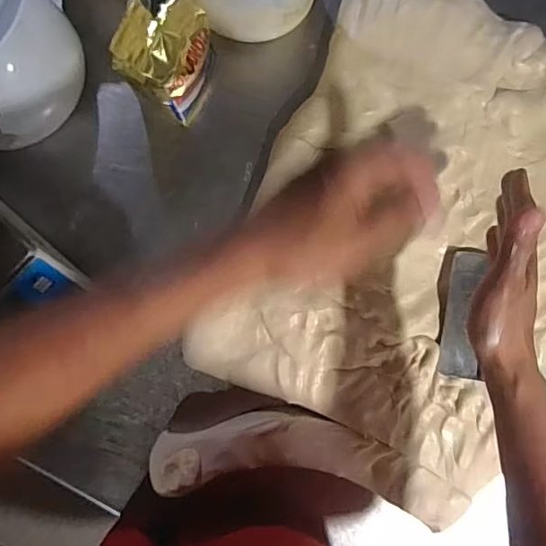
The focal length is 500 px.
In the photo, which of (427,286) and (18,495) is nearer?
(427,286)

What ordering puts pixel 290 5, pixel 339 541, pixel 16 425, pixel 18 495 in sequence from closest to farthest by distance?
pixel 16 425, pixel 290 5, pixel 339 541, pixel 18 495

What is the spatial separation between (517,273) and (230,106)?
0.413m

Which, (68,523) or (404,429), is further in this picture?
(68,523)

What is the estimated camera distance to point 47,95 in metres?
0.571

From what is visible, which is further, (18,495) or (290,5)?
(18,495)

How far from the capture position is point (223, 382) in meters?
0.610

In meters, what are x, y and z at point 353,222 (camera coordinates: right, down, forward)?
(0.052, -0.032, 0.312)

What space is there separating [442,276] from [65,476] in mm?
479

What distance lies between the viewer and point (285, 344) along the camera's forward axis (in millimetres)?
573

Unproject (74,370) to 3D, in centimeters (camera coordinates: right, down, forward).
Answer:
(-10.9, 5.4, 30.0)

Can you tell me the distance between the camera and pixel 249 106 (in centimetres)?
63.1

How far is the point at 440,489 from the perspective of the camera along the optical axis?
1.874 ft

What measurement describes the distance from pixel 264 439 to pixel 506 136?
44.9cm

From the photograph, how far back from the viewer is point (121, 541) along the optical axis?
1.951 ft

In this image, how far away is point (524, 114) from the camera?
1.837 feet

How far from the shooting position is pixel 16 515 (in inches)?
55.03

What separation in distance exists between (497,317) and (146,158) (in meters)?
0.434

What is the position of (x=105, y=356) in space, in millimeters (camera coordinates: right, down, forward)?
(-95, 47, 308)

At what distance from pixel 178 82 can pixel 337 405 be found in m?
0.387

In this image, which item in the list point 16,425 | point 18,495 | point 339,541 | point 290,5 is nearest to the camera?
point 16,425

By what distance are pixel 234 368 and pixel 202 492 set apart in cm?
15.6

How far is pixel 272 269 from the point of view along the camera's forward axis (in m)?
0.312
